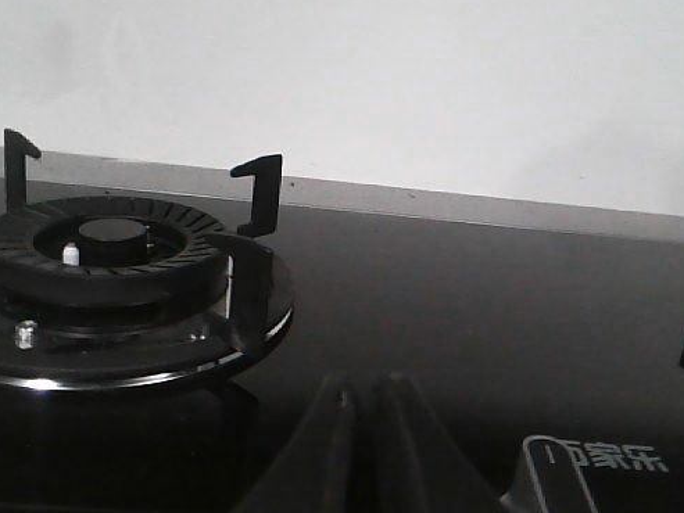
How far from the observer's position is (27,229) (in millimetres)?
327

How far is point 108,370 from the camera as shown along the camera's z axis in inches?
10.67

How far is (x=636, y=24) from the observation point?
21.95 inches

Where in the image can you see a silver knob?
(559, 509)

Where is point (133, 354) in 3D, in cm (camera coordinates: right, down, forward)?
(-8.4, 3.9, 28.2)

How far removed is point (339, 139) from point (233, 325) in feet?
1.065

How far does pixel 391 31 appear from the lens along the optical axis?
0.553 metres

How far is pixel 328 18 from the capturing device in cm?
54.7

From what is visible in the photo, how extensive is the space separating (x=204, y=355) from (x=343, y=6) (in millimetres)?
358

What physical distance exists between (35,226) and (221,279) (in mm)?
91

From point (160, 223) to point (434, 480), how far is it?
0.303 m

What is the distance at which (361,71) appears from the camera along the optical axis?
56.4 centimetres

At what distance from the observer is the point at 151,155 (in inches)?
23.09

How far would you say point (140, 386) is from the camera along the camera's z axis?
274mm

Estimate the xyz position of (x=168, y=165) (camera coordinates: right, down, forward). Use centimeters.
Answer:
(-14.7, -7.7, 58.5)

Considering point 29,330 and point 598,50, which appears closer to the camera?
point 29,330

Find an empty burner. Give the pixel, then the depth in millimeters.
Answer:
(97, 266), 318 millimeters

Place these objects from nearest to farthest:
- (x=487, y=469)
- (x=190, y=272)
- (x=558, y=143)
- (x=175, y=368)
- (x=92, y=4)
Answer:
(x=487, y=469) < (x=175, y=368) < (x=190, y=272) < (x=92, y=4) < (x=558, y=143)

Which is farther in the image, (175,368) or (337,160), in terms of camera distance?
(337,160)
